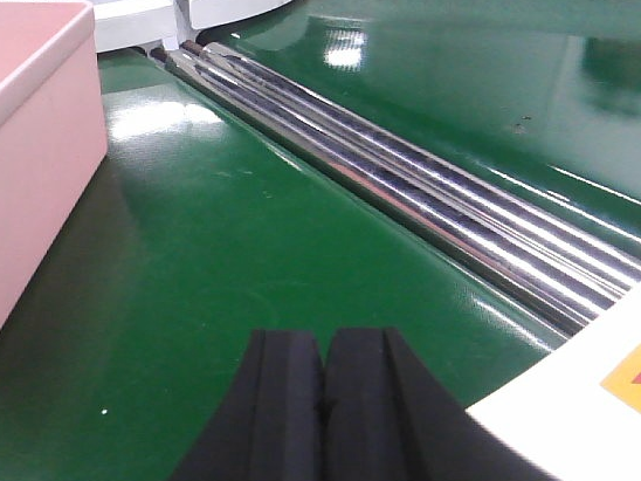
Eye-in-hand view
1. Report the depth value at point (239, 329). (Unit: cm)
29.2 centimeters
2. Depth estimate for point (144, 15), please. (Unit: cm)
56.6 centimeters
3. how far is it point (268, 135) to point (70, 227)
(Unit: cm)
17.9 centimeters
